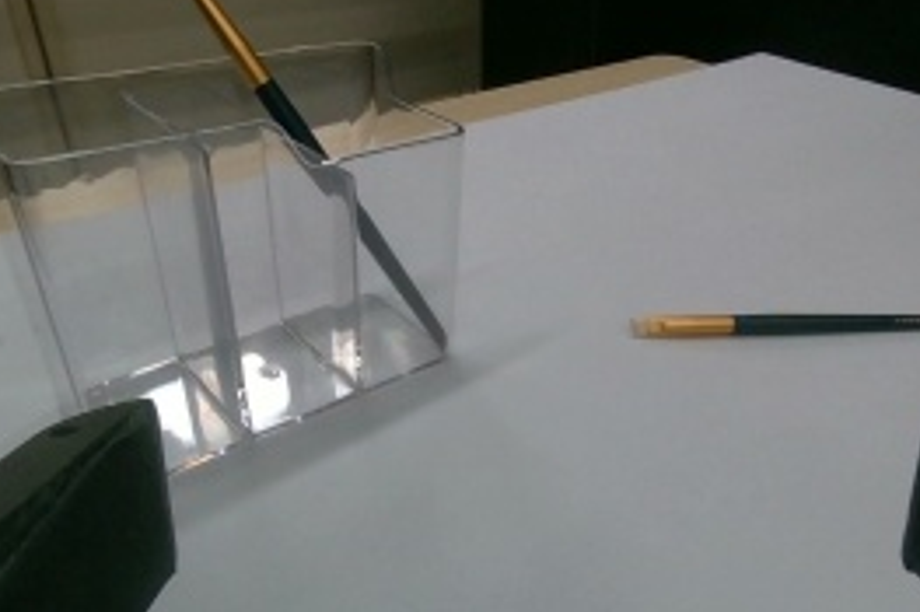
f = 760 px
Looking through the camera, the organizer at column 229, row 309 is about 21.1cm away.
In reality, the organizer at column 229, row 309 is 12.4cm wide.
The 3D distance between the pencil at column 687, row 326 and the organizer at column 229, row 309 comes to 17.9cm.
